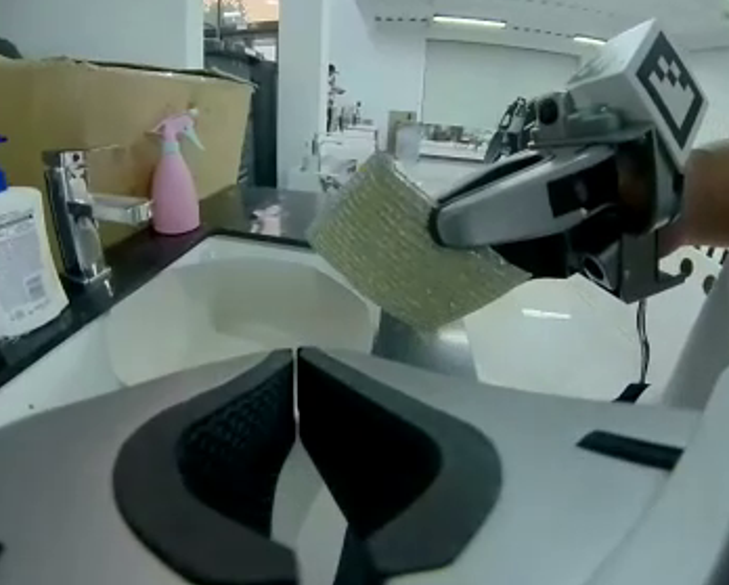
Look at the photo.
camera depth of point (78, 181) (millimetres):
253
depth difference (point (200, 87) farther than the scrubber located at (409, 256)) (millimetres):
258
point (315, 34) distance from viewpoint (millimetres):
1273
closest to lens, point (210, 294) or point (183, 61):
point (210, 294)
distance camera to point (566, 187) (millimetres):
152
distance the scrubber located at (409, 256) to point (78, 181) (millimetres):
367
point (210, 294) distance from point (315, 34) (millimetres):
1574
straight-line distance point (566, 187) to point (233, 168) (millimetres):
775
